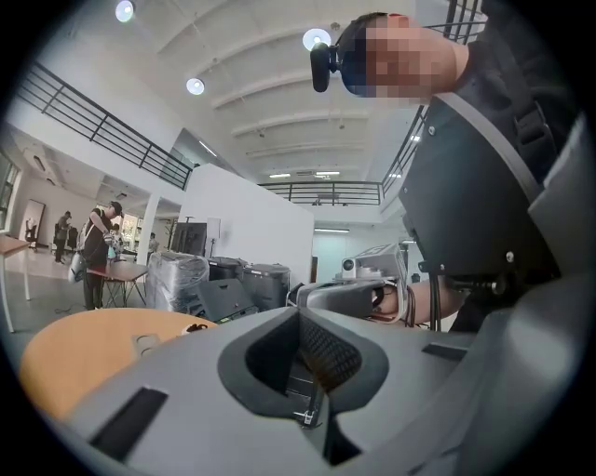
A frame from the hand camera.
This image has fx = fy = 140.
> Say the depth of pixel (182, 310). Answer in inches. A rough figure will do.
49in
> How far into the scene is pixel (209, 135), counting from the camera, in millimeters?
4550mm
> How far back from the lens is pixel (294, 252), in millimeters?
2933mm
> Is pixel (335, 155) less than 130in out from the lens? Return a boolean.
False
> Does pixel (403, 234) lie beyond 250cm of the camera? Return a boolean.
True
